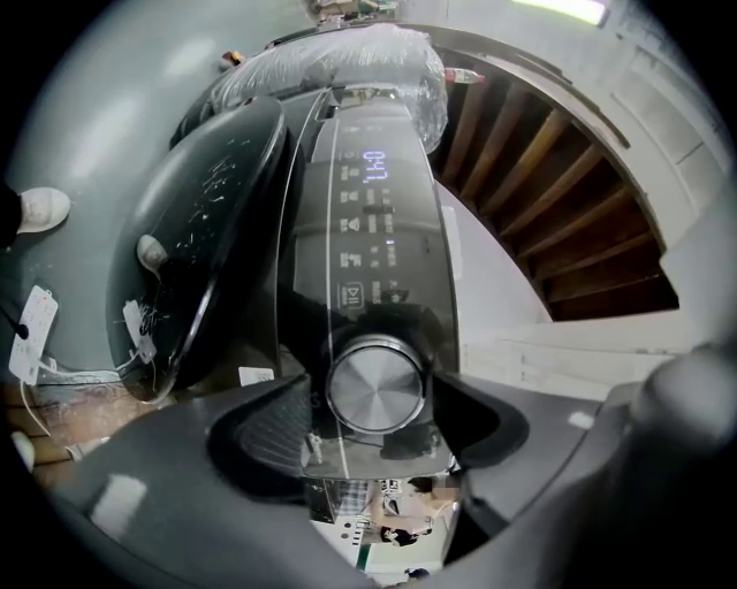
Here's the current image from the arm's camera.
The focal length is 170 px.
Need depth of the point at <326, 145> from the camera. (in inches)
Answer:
5.7 inches.
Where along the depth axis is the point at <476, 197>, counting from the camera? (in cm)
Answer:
147.2 centimeters.
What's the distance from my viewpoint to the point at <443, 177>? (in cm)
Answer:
155.3 centimeters.
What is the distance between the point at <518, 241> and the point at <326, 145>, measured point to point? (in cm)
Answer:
196.5 centimeters.
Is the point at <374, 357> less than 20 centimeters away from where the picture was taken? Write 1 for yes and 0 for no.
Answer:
1
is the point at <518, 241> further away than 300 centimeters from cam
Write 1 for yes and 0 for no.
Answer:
0
